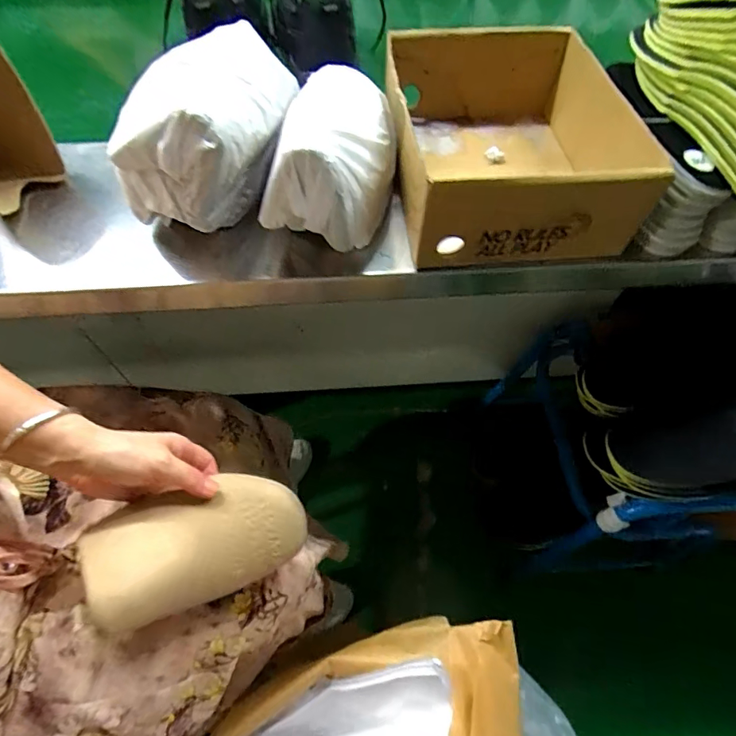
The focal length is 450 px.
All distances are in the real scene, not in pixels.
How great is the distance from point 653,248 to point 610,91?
0.508 ft

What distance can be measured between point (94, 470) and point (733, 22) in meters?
0.873

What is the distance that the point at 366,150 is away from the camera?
0.411 metres

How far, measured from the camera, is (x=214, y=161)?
1.135ft

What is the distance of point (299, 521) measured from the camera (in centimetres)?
43.7

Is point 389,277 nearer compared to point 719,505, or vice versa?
point 389,277

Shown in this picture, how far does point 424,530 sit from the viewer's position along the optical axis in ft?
3.400

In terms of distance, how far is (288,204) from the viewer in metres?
0.385

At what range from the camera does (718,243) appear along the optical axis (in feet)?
1.507

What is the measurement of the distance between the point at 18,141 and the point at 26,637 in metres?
0.486

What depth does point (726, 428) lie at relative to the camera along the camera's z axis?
0.536m

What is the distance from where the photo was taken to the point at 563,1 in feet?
2.977

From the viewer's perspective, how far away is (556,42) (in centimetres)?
51.7

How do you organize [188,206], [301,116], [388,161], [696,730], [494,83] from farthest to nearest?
[696,730], [494,83], [301,116], [388,161], [188,206]

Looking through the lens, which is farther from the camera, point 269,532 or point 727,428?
point 727,428

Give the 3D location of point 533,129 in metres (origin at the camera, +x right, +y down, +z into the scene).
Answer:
(0.205, -0.294, 0.558)

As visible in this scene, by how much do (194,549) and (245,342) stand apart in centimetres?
40.7

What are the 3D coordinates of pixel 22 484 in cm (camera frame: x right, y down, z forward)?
(-36.0, 12.1, 46.9)

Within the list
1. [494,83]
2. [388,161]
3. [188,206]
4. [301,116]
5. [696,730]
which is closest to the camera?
[188,206]

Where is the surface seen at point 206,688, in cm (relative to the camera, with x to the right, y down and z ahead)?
(-16.2, 32.1, 45.1)

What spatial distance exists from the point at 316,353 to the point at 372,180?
0.377 metres

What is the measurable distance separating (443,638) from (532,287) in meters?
0.410

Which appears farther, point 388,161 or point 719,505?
point 719,505
